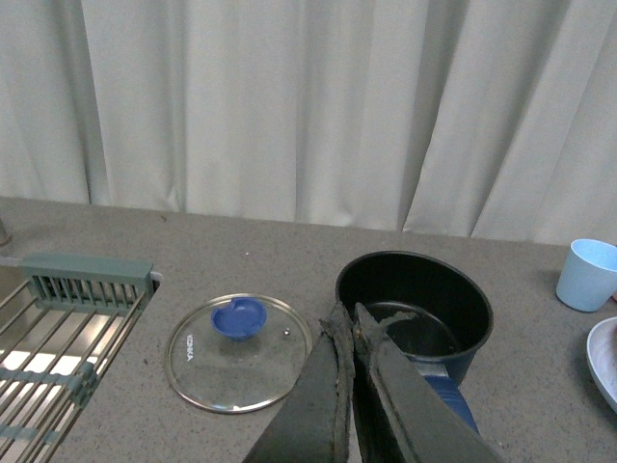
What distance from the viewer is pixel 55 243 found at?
1.981 feet

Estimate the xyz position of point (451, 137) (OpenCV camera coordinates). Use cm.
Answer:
(22.4, -15.6, 59.8)

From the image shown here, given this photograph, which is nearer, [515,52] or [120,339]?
[120,339]

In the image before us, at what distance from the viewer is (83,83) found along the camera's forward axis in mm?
630

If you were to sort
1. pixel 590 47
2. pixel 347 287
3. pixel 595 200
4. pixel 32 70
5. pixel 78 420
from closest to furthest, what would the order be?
pixel 78 420
pixel 347 287
pixel 590 47
pixel 32 70
pixel 595 200

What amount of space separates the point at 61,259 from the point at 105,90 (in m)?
0.270

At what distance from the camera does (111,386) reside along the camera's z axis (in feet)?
1.308

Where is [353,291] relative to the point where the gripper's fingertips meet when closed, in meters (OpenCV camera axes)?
(0.047, 0.050, 0.388)

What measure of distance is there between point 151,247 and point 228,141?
0.702ft

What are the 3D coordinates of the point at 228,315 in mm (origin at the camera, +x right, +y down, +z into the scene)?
(-93, 92, 455)

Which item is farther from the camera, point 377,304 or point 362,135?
point 362,135

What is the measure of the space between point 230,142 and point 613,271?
592 mm

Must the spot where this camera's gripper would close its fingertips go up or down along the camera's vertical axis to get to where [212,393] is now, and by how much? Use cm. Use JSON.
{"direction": "down", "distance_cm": 14.1}

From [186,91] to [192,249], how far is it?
0.250 m

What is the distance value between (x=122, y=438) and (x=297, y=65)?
1.702 ft

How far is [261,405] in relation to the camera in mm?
382

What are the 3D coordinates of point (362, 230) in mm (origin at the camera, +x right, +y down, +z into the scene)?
(95, -13, 664)

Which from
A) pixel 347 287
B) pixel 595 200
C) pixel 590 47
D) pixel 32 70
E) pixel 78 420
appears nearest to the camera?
pixel 78 420

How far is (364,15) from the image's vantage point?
0.531 m

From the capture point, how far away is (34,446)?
36.0cm

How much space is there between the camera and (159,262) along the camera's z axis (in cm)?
57.4

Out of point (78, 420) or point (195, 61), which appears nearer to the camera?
point (78, 420)

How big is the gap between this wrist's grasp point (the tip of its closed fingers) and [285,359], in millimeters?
352

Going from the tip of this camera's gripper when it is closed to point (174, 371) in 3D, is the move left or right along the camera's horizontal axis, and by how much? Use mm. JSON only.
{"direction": "left", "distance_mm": 154}

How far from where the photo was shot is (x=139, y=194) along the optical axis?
71.6 cm

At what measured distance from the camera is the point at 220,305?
19.60 inches

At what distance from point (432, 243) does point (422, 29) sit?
0.324m
